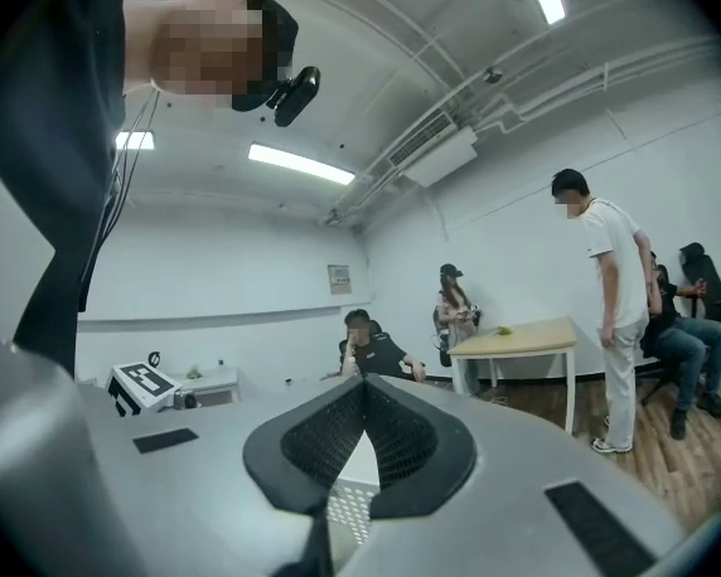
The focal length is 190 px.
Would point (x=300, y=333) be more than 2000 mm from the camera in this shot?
yes

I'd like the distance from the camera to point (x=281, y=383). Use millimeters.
It's 2628 mm away.

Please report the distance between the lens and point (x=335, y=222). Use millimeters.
3507 mm from the camera.

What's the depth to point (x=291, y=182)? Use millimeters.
2618 mm or so.

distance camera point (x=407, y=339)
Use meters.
I'd estimate 3.129 m.

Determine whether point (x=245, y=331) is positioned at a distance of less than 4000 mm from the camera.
yes

